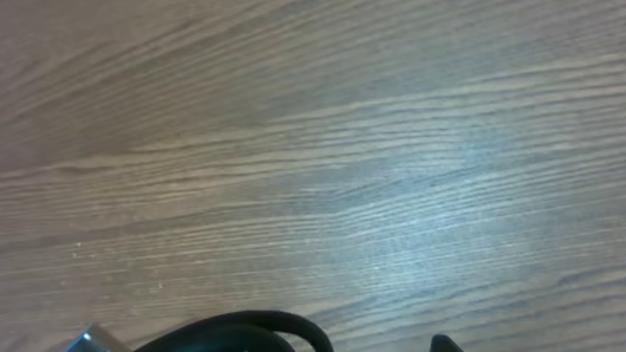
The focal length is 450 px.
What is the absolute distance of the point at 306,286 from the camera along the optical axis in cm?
37.3

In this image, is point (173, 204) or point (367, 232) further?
point (173, 204)

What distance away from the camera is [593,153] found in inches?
12.91

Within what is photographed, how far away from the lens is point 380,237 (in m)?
0.36

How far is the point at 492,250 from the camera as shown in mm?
336

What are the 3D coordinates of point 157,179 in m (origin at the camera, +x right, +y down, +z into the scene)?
(-0.145, 0.004, 0.437)

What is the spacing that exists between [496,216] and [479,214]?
0.01 metres

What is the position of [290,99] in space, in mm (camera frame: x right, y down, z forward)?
(-19, -69, 413)

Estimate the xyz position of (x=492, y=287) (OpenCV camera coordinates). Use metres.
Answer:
(0.138, 0.086, 0.331)

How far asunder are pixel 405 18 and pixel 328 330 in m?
0.28

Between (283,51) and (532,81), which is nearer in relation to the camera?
(532,81)

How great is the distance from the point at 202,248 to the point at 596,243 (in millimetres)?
323

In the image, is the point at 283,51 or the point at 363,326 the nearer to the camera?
the point at 363,326

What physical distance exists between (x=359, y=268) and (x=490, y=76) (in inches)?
7.56

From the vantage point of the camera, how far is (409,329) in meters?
0.34

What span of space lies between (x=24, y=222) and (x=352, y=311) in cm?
34.4

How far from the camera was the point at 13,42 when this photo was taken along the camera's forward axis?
527mm

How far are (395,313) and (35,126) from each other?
41.3 centimetres

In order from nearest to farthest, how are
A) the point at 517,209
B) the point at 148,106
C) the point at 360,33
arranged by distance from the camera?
the point at 517,209 → the point at 360,33 → the point at 148,106

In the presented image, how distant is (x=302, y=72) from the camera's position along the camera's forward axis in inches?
16.33

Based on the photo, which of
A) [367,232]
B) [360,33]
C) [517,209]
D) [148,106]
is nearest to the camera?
[517,209]

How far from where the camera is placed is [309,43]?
419mm

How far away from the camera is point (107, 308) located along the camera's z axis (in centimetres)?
42.4
